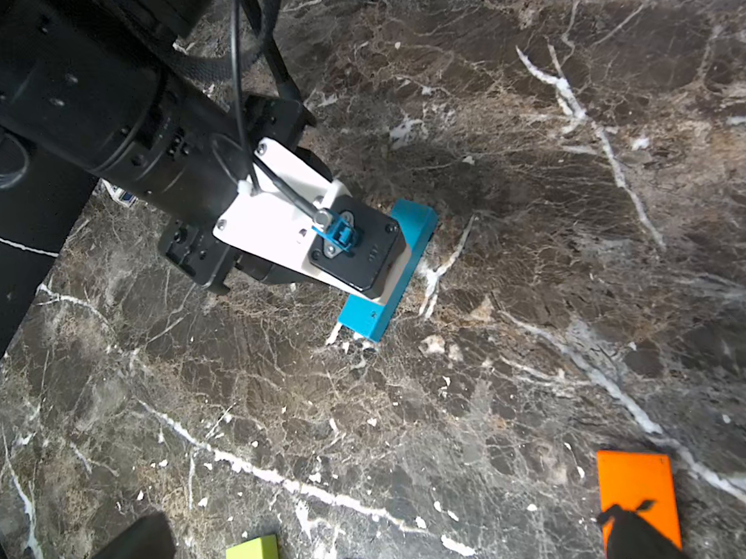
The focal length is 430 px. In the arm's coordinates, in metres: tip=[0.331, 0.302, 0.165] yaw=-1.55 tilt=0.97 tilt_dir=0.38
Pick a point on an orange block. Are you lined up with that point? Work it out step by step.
Orange block: at (636, 483)
Going straight down, the gripper lands at: (515, 514)
Error right in the picture ≈ 0.056 m
Error up in the picture ≈ 0.014 m
Picture right, in the arm's axes = (cos(yaw), sin(yaw)) = (cos(-1.55), sin(-1.55)) = (0.021, -1.000)
Picture up, in the arm's axes = (-sin(yaw), cos(yaw)) = (1.000, 0.021)
Move = error right * picture right + error up * picture up = 0.056 * (0.021, -1.000) + 0.014 * (1.000, 0.021) = (0.015, -0.056) m
New position = tip + move = (0.331, 0.302) + (0.015, -0.056) = (0.346, 0.246) m
Distance to move = sqrt(0.015^2 + (-0.056)^2) = 0.058 m
Lined up (within 0.02 m)? 0.058 >= 0.02, so no
